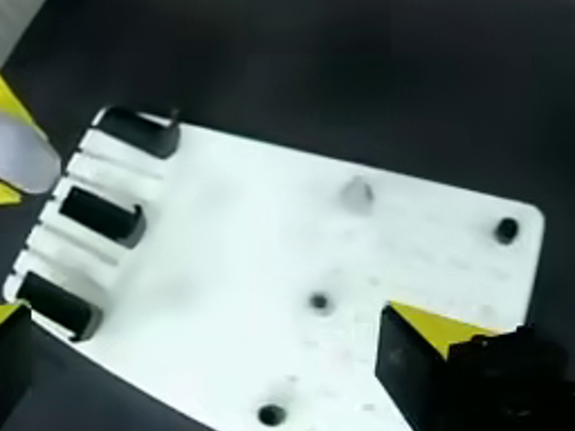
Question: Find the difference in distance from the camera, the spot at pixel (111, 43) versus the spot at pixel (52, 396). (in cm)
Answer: It's 10.9 cm deeper.

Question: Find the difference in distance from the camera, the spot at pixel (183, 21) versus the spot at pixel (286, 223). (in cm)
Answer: It's 9.2 cm deeper.

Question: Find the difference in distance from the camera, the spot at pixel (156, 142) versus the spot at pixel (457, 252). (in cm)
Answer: It's 4.6 cm deeper.

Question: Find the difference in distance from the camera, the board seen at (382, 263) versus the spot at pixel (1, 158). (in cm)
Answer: It's 8.6 cm deeper.

